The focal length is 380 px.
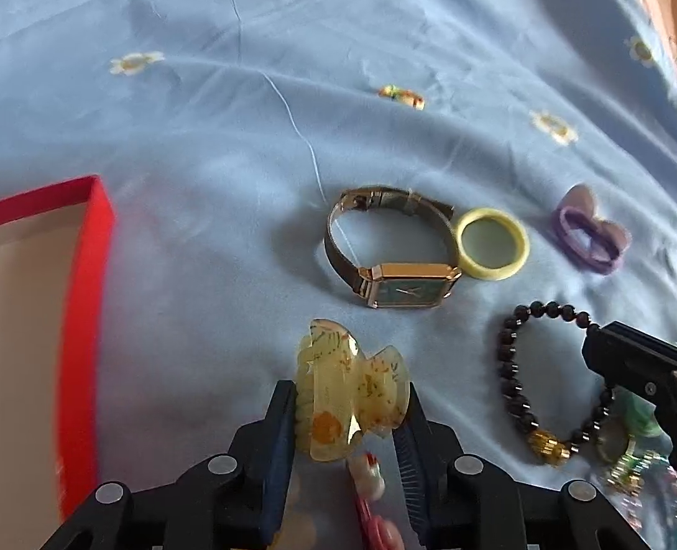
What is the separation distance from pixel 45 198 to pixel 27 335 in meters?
0.066

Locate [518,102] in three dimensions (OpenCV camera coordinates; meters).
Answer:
(0.152, -0.148, 0.277)

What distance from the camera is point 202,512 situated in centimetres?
6.1

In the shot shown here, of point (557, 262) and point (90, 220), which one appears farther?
point (557, 262)

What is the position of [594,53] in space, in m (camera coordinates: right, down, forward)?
(0.322, -0.288, 0.346)

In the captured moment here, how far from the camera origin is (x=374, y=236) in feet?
0.559

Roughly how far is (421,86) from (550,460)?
0.834 feet

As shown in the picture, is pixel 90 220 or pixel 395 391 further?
pixel 90 220

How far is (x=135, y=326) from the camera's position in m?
0.138

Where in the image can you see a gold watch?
(393, 254)

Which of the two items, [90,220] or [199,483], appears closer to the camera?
[199,483]

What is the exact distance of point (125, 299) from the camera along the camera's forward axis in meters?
0.143

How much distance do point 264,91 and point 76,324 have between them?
0.559ft

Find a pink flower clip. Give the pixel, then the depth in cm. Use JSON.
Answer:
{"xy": [384, 547], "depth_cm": 9.3}

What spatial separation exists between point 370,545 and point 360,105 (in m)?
0.215

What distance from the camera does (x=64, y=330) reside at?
10.2 cm

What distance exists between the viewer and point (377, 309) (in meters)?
0.154

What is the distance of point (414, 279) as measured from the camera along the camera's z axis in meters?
0.145

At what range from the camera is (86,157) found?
176 millimetres

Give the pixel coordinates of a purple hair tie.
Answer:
(589, 235)

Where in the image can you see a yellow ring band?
[491,243]
